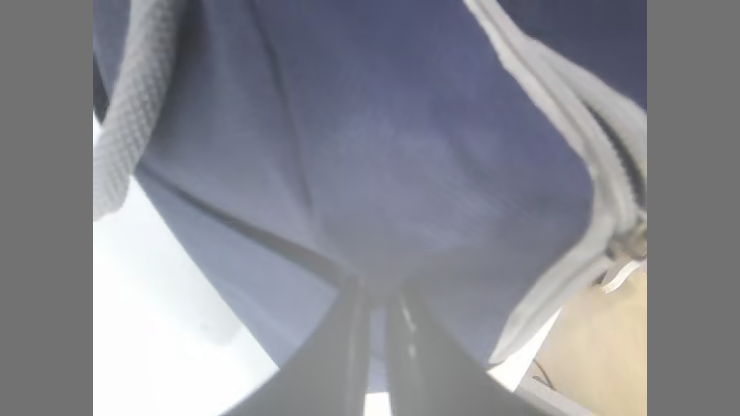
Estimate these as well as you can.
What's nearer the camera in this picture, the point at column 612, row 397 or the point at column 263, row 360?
The point at column 263, row 360
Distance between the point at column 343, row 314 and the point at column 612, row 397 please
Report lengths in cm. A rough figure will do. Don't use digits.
One hundred forty centimetres
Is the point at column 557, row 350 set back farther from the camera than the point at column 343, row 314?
Yes
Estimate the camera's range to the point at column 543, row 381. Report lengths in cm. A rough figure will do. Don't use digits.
One hundred thirteen centimetres
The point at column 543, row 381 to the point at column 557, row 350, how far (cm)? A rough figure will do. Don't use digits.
Ten centimetres
